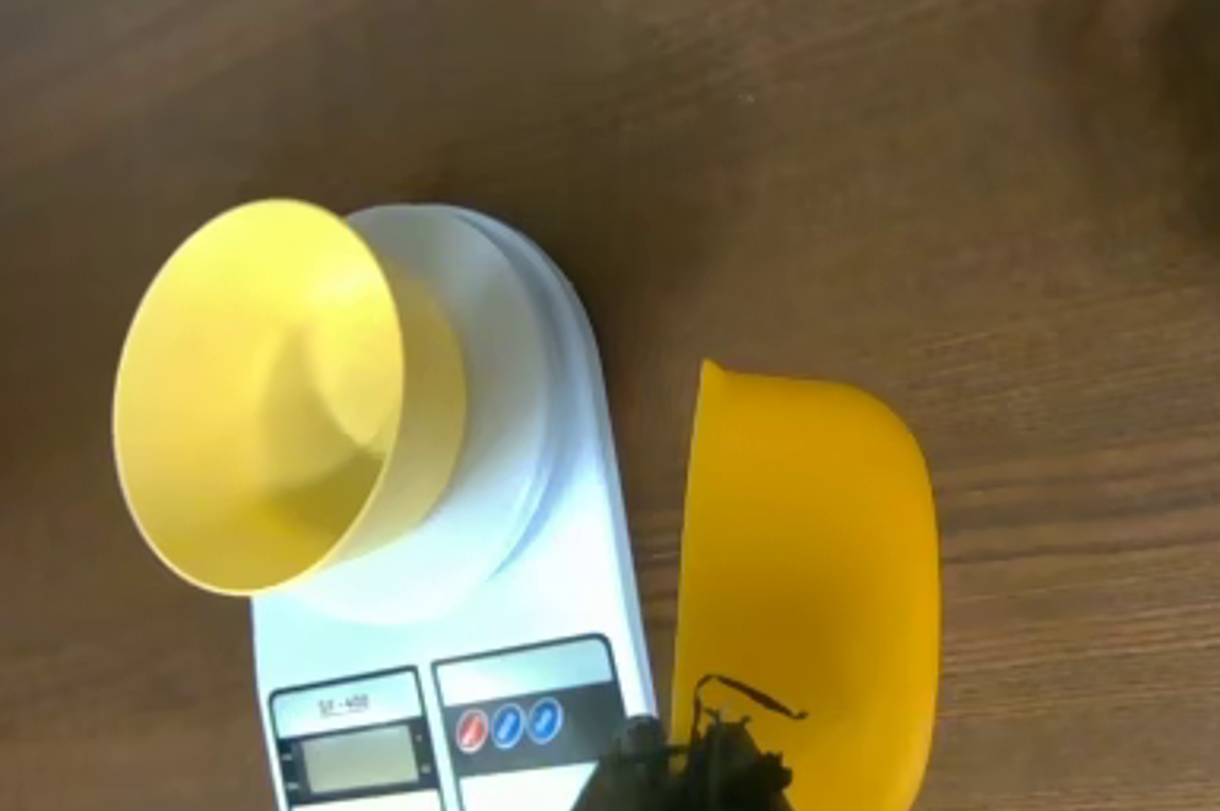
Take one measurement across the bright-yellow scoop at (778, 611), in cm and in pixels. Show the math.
Actual span ≈ 3.0 cm
Opposite edges: (680, 604), (942, 623)
Span in pixels = √((942 − 680)² + (623 − 604)²) = 263 px
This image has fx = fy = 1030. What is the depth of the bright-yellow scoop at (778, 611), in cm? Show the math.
Depth = focal length × actual span / span in pixels = 1030 × 3.0 / 263 = 11.7 cm
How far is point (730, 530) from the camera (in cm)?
11.5
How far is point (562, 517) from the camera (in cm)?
32.7
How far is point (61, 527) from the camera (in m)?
0.460
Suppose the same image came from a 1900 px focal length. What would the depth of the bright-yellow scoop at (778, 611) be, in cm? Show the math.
Depth = focal length × actual span / span in pixels = 1900 × 3.0 / 263 = 21.7 cm
